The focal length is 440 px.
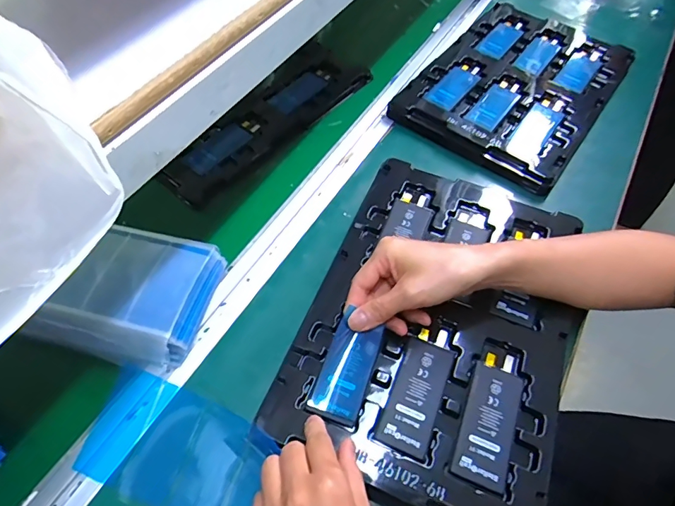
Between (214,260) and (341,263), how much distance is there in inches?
4.97

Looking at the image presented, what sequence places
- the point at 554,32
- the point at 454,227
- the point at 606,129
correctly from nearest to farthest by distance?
the point at 454,227 < the point at 606,129 < the point at 554,32

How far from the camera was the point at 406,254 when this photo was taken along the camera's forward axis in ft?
1.195

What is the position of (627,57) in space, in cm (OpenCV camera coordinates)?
(43.4, -29.2, 65.3)

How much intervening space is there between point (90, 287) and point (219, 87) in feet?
0.738

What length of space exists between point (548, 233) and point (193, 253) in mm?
366

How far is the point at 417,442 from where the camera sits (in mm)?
352

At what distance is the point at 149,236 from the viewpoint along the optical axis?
1.431 feet

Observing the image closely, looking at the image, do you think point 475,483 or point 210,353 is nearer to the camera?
point 475,483

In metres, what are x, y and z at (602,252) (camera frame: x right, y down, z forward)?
(0.233, 0.000, 0.383)

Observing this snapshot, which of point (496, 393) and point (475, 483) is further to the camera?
point (496, 393)

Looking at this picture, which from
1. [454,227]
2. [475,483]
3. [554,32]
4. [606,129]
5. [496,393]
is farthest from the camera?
[554,32]

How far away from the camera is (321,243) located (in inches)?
19.02

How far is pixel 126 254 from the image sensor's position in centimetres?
42.3

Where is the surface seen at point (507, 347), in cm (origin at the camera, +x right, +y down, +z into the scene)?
(15.4, 8.5, 39.5)

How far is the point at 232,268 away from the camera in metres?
0.472

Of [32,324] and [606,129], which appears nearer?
[32,324]

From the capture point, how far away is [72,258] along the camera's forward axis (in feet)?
0.669

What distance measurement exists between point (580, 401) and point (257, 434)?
1.463 ft

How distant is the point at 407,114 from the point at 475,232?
202mm

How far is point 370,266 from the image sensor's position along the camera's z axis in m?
0.379

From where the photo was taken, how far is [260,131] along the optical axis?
0.567 metres

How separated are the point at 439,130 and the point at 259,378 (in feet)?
1.237
